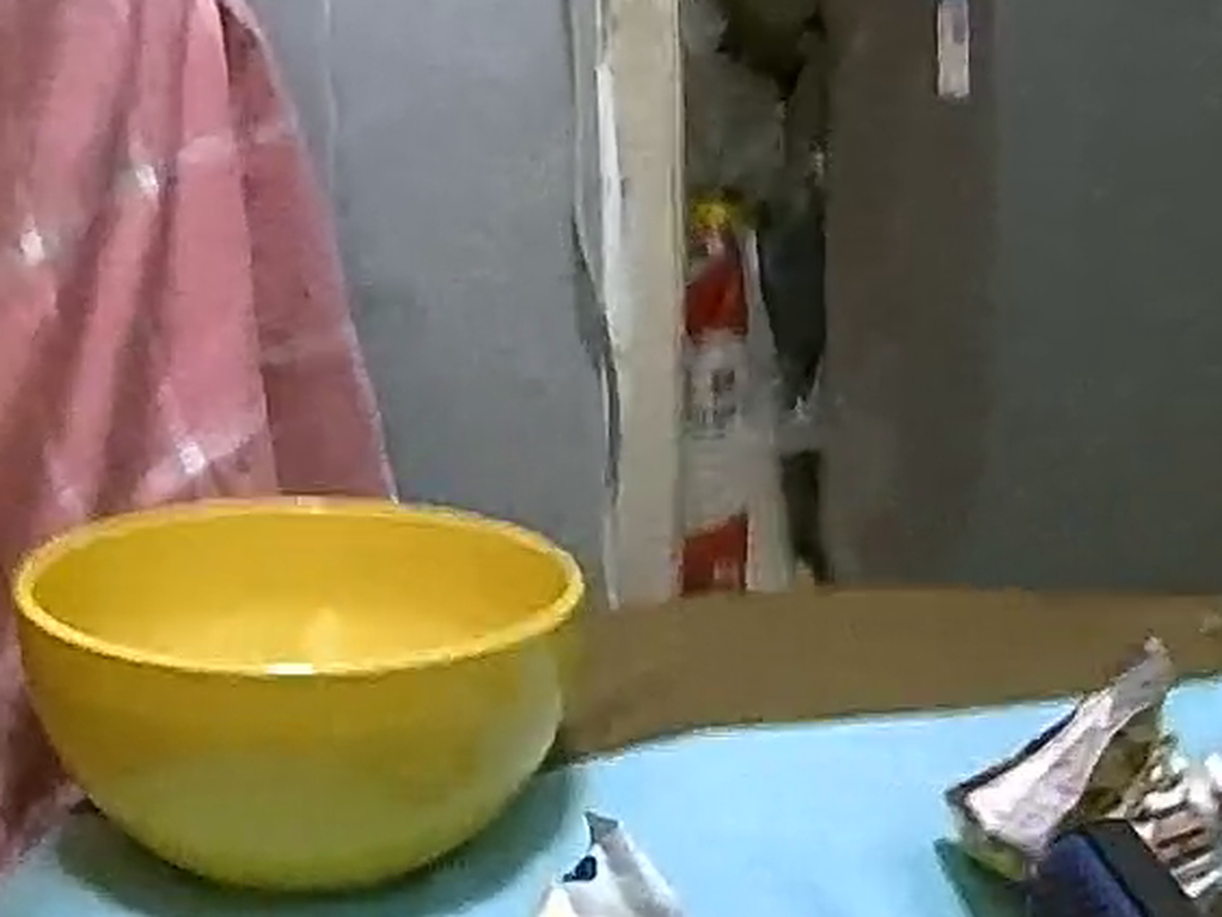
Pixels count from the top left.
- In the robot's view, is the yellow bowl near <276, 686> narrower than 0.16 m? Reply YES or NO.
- YES
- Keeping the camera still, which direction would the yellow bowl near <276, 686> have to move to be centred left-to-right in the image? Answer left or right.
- right
